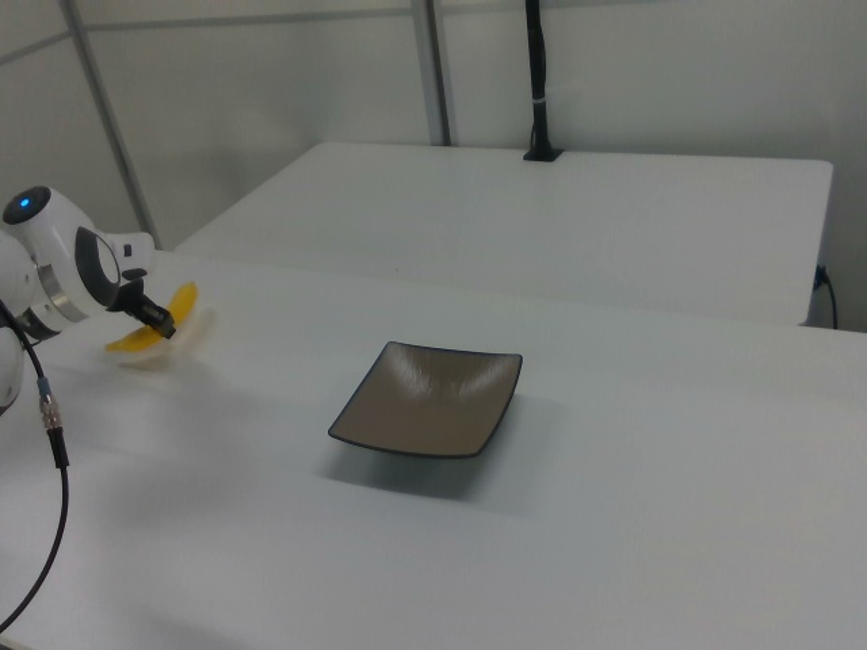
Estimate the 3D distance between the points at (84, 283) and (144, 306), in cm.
22.2
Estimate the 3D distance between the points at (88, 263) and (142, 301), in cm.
20.7
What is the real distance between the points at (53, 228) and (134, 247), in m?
0.146
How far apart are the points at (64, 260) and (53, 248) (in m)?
0.022
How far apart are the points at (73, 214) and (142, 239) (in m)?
0.119
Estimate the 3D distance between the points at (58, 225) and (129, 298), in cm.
19.6
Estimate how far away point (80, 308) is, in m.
1.052
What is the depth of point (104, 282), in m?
1.061
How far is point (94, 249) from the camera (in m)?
1.063
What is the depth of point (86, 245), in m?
1.062
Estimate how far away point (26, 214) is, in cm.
104.3
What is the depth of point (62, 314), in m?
1.050
